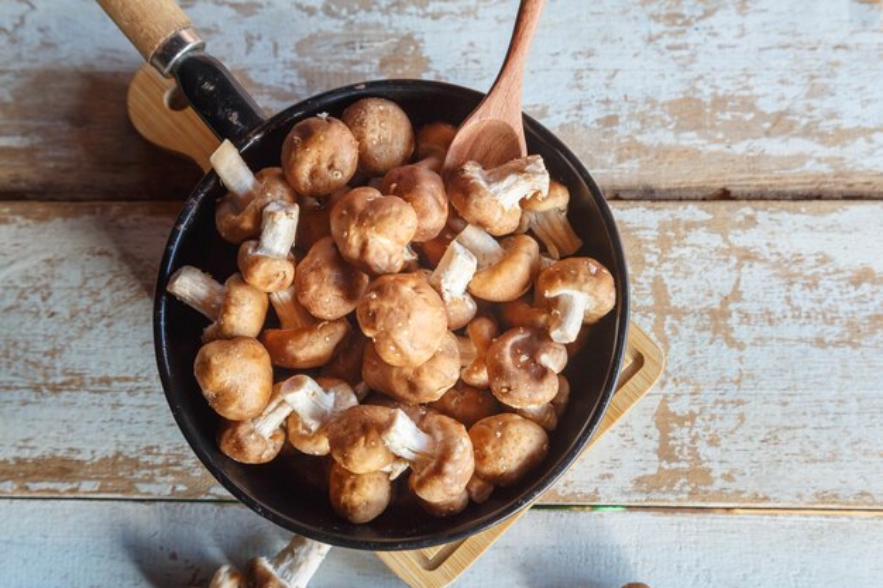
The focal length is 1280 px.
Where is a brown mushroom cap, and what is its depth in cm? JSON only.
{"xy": [415, 377], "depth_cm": 63.1}
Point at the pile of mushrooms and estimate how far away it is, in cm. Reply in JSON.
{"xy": [391, 313], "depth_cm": 61.0}
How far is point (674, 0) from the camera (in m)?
0.791
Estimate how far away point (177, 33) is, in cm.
66.5
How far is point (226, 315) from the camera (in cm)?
64.3
